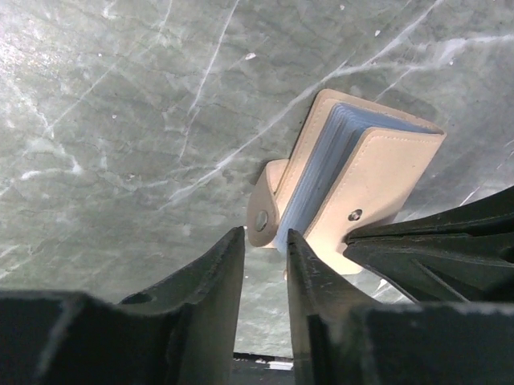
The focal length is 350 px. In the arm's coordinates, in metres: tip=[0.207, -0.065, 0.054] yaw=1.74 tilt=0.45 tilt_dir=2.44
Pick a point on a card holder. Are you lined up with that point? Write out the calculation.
Card holder: pixel (326, 192)
Where the gripper would land: (237, 179)
Gap right in the picture ≈ 0.040 m
Gap up in the picture ≈ -0.001 m
Picture right, in the arm's axes = (cos(yaw), sin(yaw)) = (cos(1.74), sin(1.74)) = (-0.168, 0.986)
Picture up, in the arm's axes = (-sin(yaw), cos(yaw)) = (-0.986, -0.168)
Move = gap right × picture right + gap up × picture up = 0.040 × (-0.168, 0.986) + (-0.001) × (-0.986, -0.168) = (-0.006, 0.040) m
Target = tip + move = (0.207, -0.065) + (-0.006, 0.040) = (0.201, -0.025) m
Length of the move = √((-0.006)² + 0.040²) = 0.040 m
Lined up (within 0.02 m)? 0.040 ≥ 0.02, so no
